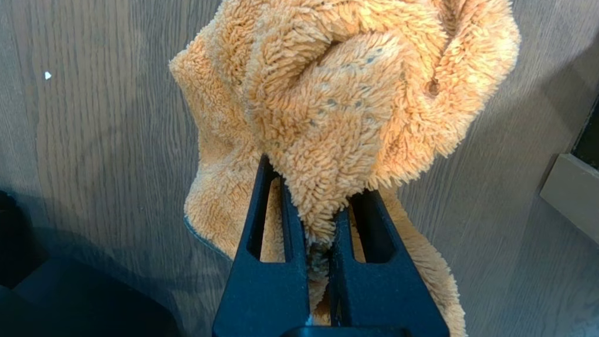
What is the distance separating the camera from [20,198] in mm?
452

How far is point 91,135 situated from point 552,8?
0.484 m

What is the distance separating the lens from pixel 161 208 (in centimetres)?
46.0

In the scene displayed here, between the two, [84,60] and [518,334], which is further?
[518,334]

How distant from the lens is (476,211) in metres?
0.456

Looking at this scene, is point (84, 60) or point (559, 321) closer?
point (84, 60)

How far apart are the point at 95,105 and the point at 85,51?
58 millimetres

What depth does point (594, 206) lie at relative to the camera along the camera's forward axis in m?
0.380

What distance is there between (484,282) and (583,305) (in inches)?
5.51

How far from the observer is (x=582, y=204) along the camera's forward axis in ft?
1.282

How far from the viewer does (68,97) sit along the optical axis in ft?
1.295

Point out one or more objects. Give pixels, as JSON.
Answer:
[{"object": "fluffy orange cloth", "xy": [347, 63]}]

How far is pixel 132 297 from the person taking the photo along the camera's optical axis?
0.500 m

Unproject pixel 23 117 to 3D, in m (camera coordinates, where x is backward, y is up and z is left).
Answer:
(-0.404, 0.057, 0.309)

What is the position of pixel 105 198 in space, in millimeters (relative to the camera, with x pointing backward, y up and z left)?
(-453, -37, 238)

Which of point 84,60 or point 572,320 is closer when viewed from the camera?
point 84,60

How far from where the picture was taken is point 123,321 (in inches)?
17.97

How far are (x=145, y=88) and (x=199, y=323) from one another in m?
0.347
